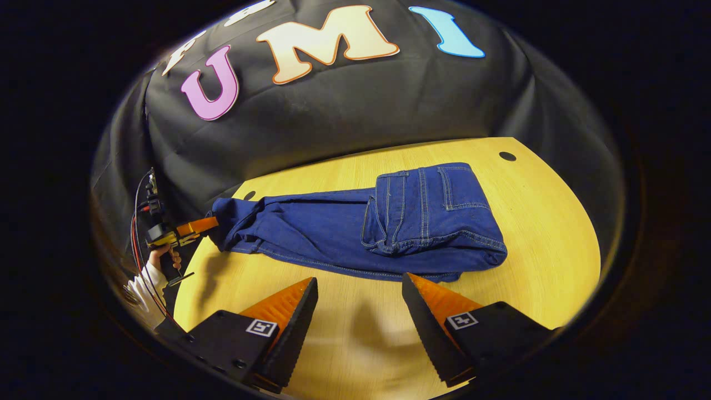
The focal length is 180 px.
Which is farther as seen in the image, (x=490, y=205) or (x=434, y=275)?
(x=490, y=205)

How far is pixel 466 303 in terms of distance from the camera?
0.081 meters

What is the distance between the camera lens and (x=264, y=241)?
0.340 m

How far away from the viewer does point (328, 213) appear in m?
0.353

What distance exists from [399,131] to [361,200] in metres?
0.274

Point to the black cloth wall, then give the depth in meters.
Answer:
[344,105], 0.399 meters

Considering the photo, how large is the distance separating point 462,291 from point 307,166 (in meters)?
0.575

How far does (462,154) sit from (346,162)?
1.183 ft

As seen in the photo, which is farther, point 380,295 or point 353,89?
point 353,89

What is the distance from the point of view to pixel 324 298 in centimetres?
23.6

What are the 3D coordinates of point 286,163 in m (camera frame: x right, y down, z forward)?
(-0.234, -0.159, 0.555)

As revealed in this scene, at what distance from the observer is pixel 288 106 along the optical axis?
39.2 centimetres

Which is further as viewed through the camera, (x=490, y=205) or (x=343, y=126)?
(x=343, y=126)

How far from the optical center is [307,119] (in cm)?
42.9

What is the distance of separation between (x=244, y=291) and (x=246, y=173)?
494 millimetres

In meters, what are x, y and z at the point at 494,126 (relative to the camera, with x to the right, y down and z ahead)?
(0.476, -0.302, 0.415)

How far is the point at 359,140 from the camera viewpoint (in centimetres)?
49.1

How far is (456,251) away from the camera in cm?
22.2
